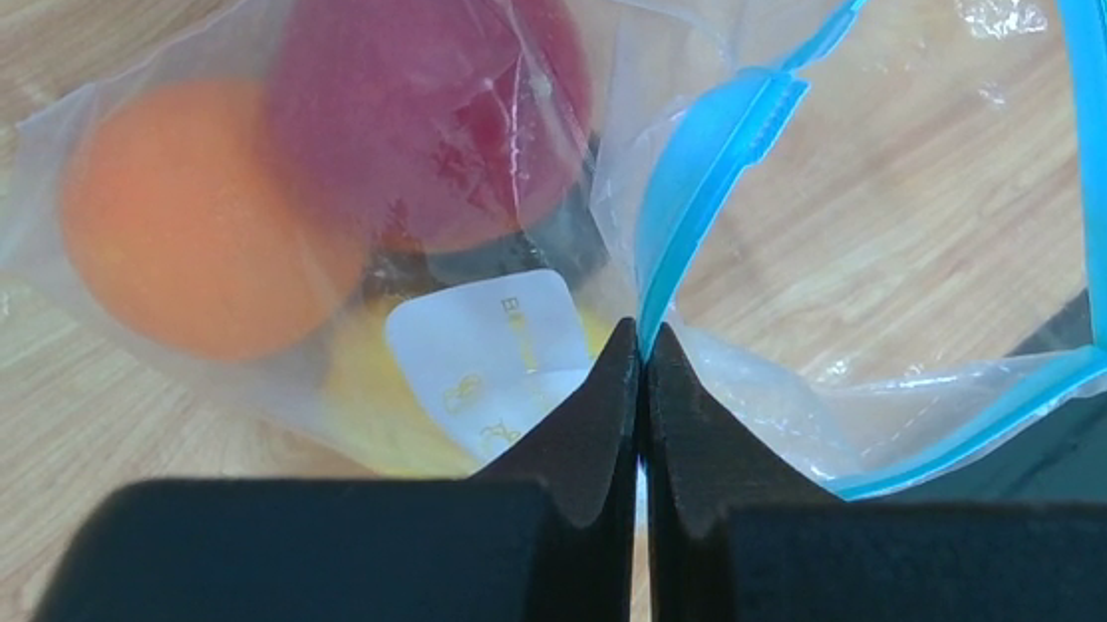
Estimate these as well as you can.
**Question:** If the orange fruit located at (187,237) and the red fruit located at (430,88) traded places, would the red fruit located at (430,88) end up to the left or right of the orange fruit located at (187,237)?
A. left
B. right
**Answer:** A. left

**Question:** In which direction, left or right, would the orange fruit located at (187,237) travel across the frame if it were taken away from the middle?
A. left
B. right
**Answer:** A. left

